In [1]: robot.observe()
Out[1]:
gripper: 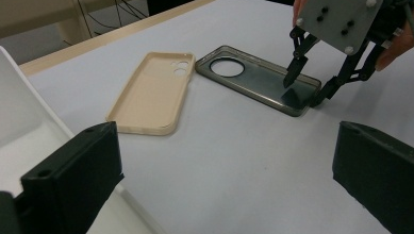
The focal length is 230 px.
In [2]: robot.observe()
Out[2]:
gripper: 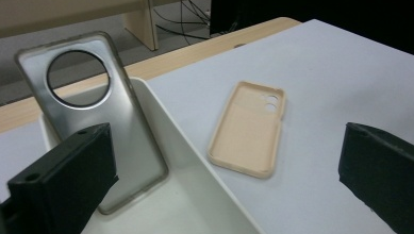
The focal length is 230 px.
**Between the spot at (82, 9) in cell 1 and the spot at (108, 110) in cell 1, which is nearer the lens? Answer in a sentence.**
Of the spot at (82, 9) in cell 1 and the spot at (108, 110) in cell 1, the one nearer the lens is the spot at (108, 110) in cell 1.

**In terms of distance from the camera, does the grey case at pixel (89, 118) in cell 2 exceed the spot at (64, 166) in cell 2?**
Yep

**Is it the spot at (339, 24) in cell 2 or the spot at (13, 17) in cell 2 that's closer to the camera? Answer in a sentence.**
Between the spot at (339, 24) in cell 2 and the spot at (13, 17) in cell 2, the one closer to the camera is the spot at (339, 24) in cell 2.

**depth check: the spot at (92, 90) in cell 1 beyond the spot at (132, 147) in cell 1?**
Yep

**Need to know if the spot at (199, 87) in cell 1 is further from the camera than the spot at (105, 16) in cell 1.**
Nope

